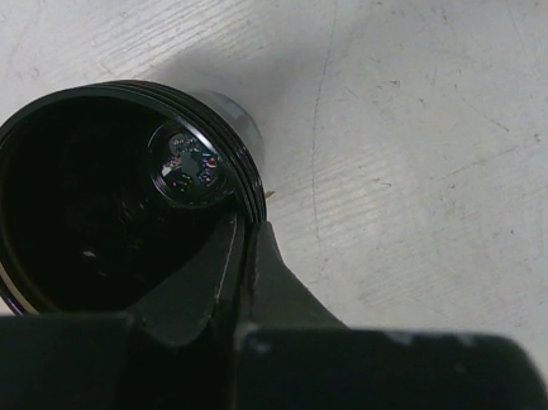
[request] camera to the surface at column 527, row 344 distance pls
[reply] approx. 0.30 metres
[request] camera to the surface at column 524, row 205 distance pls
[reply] approx. 0.27 metres
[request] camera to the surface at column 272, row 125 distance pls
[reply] approx. 0.26 metres
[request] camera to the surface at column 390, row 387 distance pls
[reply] approx. 0.03 metres
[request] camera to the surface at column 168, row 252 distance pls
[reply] approx. 0.21 metres
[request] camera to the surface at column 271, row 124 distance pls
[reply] approx. 0.26 metres
